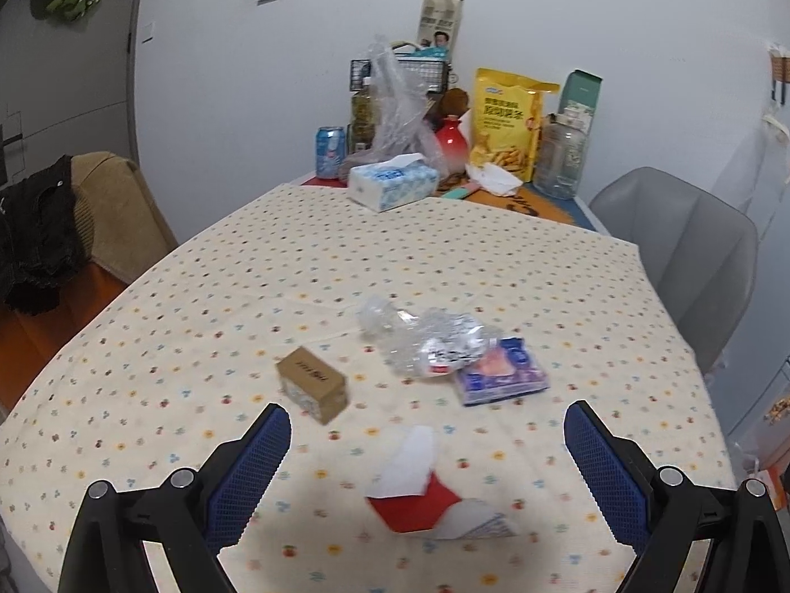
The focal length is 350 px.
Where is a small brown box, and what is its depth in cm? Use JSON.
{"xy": [312, 385], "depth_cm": 21.5}
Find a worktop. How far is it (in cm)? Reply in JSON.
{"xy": [144, 308], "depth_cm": 28.8}
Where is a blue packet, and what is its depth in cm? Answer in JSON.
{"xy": [501, 376], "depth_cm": 25.4}
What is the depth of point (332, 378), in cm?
22.1
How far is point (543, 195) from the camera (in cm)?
79.3
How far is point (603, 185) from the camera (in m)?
0.95
